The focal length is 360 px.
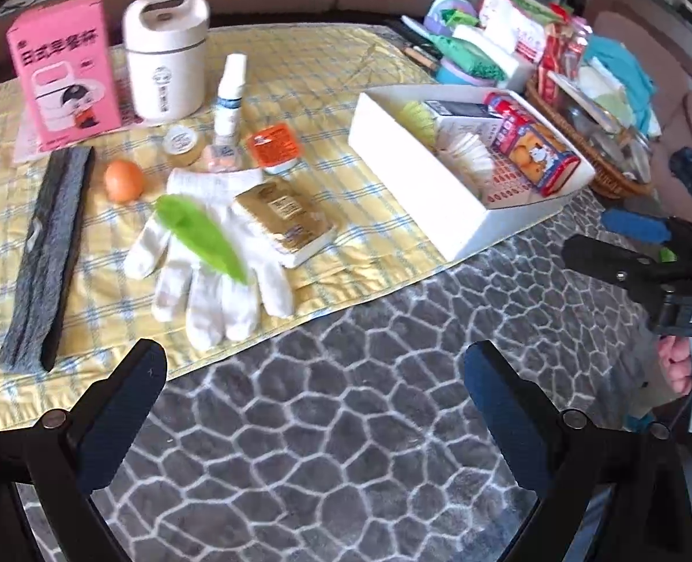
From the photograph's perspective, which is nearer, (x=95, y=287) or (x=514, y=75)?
(x=95, y=287)

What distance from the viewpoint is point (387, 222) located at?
1.126ft

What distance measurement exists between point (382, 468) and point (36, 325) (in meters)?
0.275

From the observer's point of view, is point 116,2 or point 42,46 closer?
point 42,46

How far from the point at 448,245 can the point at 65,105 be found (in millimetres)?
416

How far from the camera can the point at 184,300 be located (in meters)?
0.241

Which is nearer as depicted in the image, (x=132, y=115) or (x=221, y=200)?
(x=221, y=200)

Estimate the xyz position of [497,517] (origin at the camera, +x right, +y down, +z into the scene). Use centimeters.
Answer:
(12.4, 19.2, 22.0)

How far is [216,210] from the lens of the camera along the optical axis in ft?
0.951

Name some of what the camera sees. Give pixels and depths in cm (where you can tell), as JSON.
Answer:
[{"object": "yellow checked cloth", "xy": [328, 61], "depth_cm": 50.2}, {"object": "pink box", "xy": [66, 70], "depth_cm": 21.8}, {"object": "white lunch jar", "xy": [166, 56], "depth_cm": 26.3}, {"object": "white glove", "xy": [207, 275], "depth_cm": 25.5}, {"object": "grey band", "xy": [51, 252]}, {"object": "tan packet", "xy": [288, 217], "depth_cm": 27.5}]

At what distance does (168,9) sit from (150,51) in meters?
0.060

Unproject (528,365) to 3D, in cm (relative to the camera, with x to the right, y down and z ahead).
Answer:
(17.4, 8.3, 30.1)

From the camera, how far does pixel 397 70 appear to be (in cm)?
54.3

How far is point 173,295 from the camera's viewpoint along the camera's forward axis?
0.238 meters

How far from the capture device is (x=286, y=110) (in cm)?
40.0

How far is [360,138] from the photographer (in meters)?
0.370

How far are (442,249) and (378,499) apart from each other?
0.227 meters

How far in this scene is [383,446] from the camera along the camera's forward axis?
235mm
